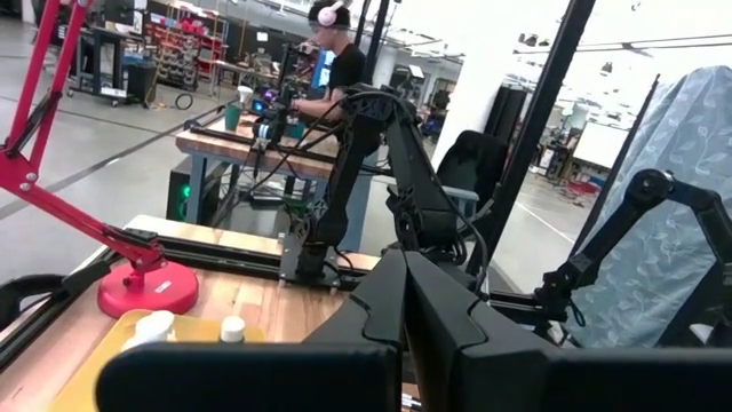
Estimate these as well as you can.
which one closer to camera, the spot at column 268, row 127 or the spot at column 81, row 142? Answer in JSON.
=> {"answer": "spot at column 268, row 127"}
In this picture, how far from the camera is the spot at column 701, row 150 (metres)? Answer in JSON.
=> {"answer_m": 1.86}
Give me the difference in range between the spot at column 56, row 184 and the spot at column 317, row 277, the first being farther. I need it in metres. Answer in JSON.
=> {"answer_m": 1.84}
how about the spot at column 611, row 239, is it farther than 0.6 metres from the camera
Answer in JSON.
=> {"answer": true}
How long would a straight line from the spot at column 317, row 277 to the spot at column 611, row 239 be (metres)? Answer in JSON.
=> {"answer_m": 0.65}
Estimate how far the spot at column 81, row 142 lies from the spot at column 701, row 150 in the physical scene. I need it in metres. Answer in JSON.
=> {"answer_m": 4.72}
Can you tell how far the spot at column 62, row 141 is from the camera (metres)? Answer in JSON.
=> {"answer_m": 3.39}
